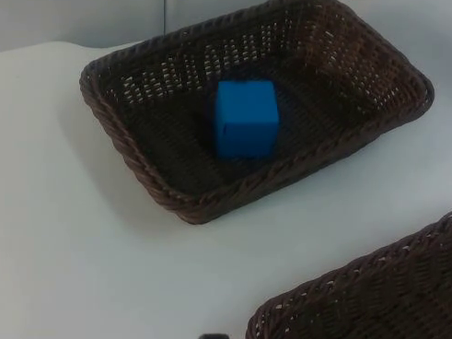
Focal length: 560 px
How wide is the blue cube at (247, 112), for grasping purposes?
5.5cm.
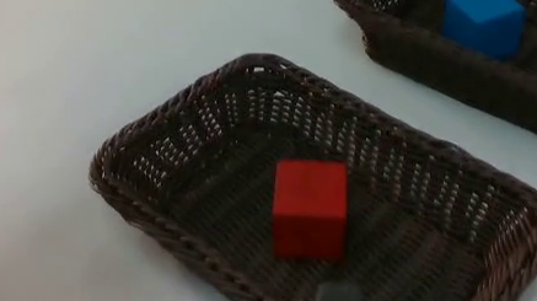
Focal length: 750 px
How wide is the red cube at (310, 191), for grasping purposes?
4.8cm.
